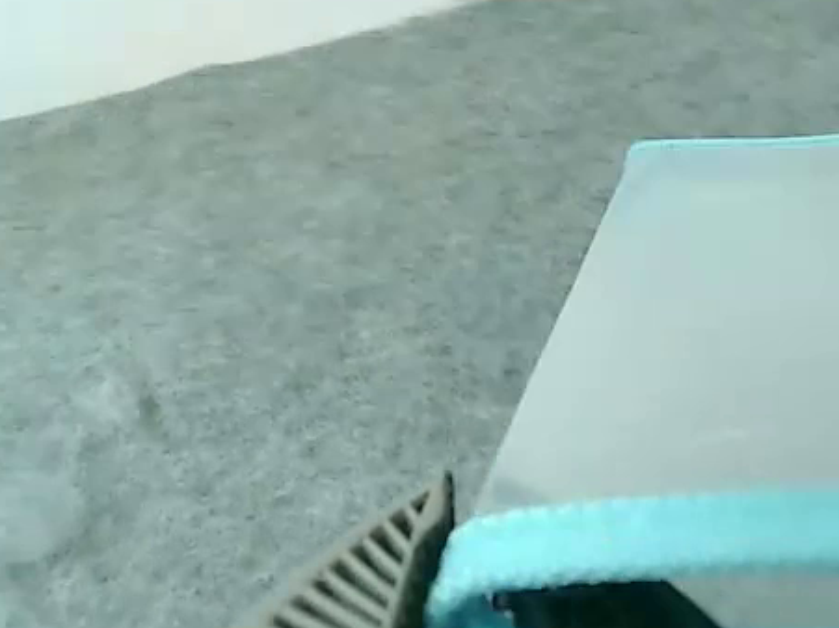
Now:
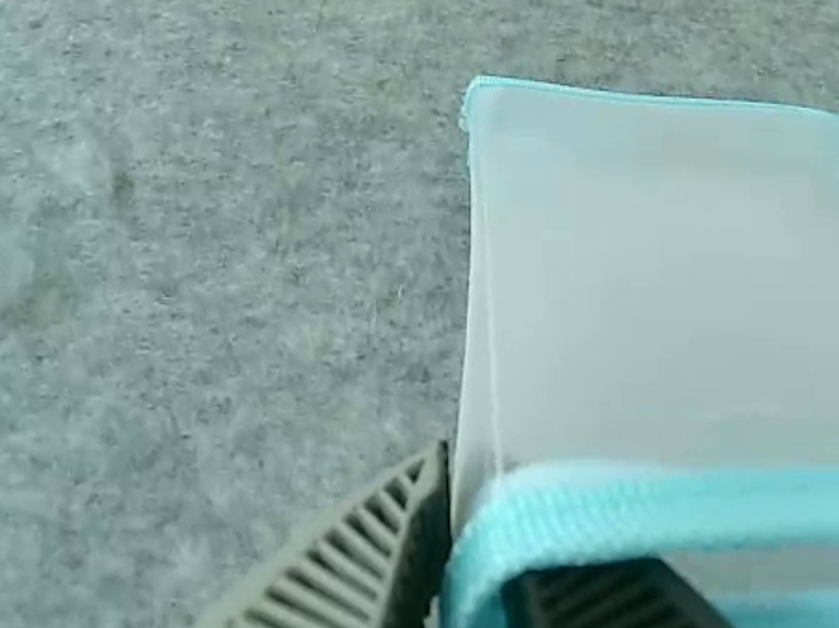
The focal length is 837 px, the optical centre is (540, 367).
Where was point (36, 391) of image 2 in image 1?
[106, 610]
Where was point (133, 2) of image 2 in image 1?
[130, 246]
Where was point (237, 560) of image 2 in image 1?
out of view
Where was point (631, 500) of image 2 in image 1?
moved
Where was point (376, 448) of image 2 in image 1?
hidden
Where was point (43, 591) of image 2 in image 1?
out of view
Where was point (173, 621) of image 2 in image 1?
out of view
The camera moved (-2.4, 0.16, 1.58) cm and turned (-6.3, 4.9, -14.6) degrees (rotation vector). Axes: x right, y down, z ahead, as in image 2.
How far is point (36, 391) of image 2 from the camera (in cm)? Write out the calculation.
Match in image 1: (106, 610)
Lens distortion: small
Without the rotation = (106, 610) rotated by (6.3, -4.9, 14.6) degrees = (-18, 395)
Shift in x = -18 − 36 = -54 px
Pixels from centre = -18 − 540 = -558 px
Depth = (focal length × move right − pixels from centre × move ahead) / shift = (837 × (-2.4) − (-558) × 1.58) / (-54) = (-2008.8 − (-881.64)) / (-54) = -1127.16 / (-54) = 20.9 cm
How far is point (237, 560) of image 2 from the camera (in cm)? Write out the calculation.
Match in image 1: out of view, so can't triangulate
Depth by eye ≈ 19.8 cm
